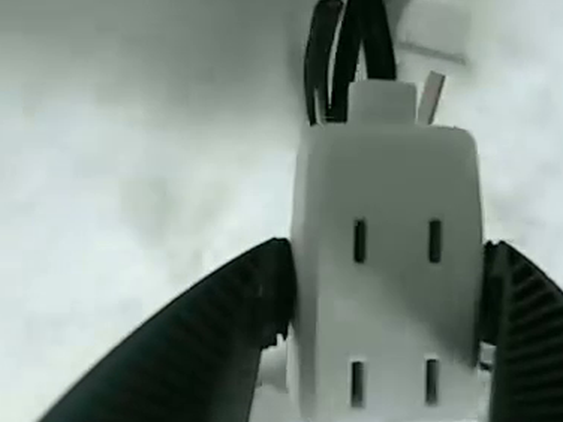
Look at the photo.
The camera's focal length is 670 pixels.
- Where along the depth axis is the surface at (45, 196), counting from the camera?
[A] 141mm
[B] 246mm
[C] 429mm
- A
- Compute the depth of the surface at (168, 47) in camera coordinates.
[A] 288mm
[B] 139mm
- B
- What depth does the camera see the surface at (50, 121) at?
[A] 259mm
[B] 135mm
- B
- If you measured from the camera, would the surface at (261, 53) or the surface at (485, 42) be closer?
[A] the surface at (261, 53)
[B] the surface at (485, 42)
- A
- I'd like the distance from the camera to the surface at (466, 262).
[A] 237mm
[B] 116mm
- B
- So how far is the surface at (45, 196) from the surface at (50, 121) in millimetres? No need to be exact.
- 16mm
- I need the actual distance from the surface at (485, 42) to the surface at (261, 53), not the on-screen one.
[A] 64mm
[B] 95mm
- A
